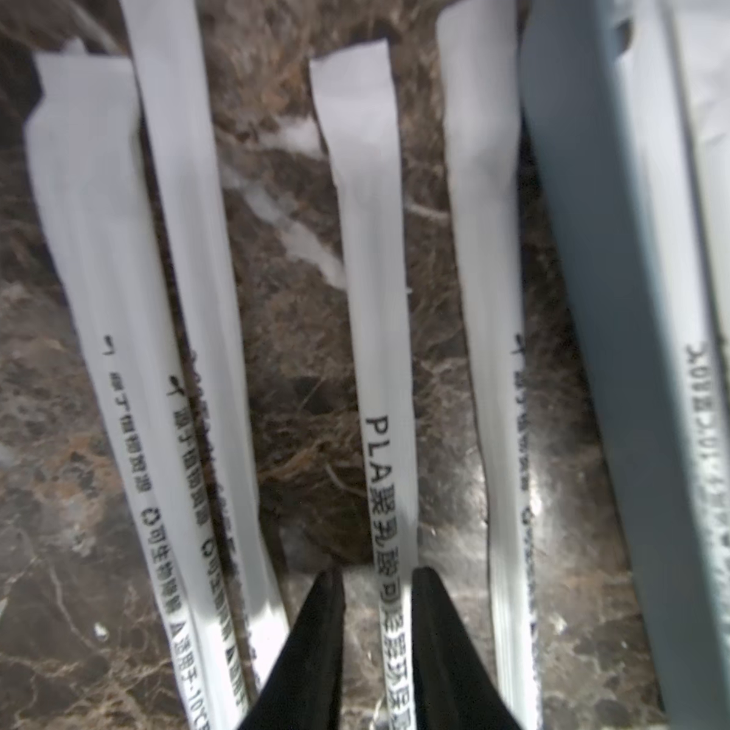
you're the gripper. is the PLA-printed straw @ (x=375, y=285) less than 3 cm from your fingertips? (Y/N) N
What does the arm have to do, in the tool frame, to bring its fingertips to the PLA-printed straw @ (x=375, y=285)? right: 0.1 cm, up: 6.2 cm, forward: 2.0 cm
